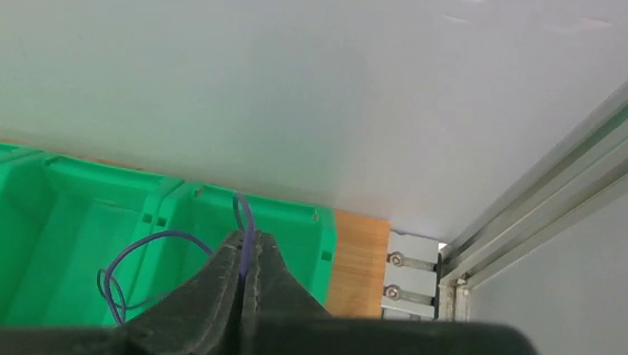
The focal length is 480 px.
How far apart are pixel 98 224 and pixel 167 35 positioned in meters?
0.194

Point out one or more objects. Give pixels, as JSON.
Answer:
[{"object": "thin purple wire", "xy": [137, 243]}]

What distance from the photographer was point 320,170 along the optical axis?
365 mm

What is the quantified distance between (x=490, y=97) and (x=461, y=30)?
0.051 meters

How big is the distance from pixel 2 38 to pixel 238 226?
209mm

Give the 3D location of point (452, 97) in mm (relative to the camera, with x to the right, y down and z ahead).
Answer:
(75, -44, 272)

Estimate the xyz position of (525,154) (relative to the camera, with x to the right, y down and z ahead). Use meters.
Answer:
(0.128, -0.014, 0.307)

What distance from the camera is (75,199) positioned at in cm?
38.2

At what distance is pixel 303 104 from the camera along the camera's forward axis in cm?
29.8

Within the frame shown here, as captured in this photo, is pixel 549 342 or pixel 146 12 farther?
pixel 549 342

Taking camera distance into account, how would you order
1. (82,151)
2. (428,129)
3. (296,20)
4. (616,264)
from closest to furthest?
(296,20), (616,264), (428,129), (82,151)

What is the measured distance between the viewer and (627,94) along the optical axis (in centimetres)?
24.1

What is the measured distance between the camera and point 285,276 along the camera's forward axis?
0.102m

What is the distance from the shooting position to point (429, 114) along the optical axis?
28.8cm

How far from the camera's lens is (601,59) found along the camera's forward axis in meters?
0.234

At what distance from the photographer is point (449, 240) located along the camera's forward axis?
1.430 feet

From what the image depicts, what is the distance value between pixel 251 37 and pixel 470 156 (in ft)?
0.523

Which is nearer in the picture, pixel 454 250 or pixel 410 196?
pixel 410 196
